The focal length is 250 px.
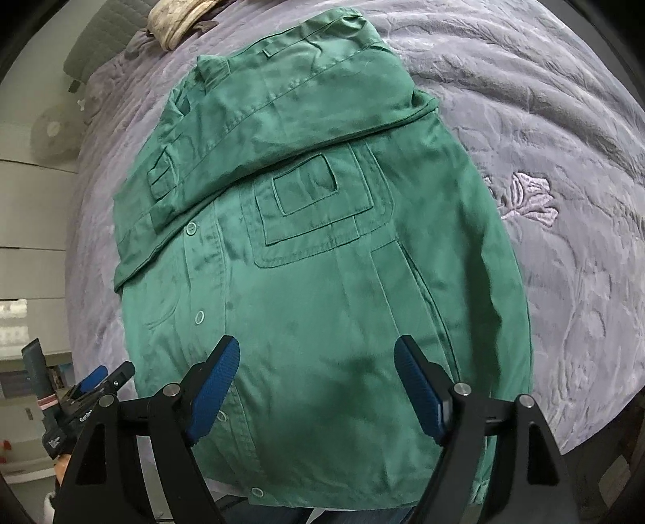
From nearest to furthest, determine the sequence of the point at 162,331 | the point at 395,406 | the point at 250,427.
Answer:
1. the point at 395,406
2. the point at 250,427
3. the point at 162,331

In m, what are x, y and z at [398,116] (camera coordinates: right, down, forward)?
(0.067, -0.130, 0.167)

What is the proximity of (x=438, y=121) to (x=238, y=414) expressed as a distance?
0.313m

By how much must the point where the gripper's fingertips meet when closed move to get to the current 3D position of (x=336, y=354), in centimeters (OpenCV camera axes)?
(1.2, 2.1, 4.1)

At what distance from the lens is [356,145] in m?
0.189

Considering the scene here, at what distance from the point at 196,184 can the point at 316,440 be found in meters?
0.287

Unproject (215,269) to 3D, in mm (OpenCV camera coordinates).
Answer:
(-104, -4, 239)

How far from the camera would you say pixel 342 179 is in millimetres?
192

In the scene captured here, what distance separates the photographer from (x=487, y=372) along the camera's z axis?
119 millimetres

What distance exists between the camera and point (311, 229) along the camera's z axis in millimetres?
200

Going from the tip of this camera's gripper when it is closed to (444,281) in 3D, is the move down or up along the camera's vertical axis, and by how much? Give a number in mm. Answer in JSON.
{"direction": "up", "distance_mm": 31}

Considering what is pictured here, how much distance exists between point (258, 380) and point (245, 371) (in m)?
0.016

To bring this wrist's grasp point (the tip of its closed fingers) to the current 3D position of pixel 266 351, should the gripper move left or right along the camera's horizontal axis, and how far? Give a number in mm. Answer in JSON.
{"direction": "left", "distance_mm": 44}

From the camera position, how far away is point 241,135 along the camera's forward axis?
0.223 m

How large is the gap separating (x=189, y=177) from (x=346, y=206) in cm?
20.2

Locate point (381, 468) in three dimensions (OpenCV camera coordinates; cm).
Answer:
(4.8, 14.7, 13.9)

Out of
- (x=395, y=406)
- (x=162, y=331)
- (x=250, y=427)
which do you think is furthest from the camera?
(x=162, y=331)

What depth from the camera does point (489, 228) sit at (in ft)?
0.427

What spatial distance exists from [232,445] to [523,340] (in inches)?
10.60

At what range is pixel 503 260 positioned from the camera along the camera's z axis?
0.123 metres

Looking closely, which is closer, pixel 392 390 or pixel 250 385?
pixel 392 390

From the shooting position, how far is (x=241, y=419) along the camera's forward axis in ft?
0.640

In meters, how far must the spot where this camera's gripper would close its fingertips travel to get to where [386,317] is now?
0.055

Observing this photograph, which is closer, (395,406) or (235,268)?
(395,406)

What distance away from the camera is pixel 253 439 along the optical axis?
188 mm

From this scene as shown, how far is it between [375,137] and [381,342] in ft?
0.531

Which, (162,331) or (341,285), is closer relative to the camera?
(341,285)
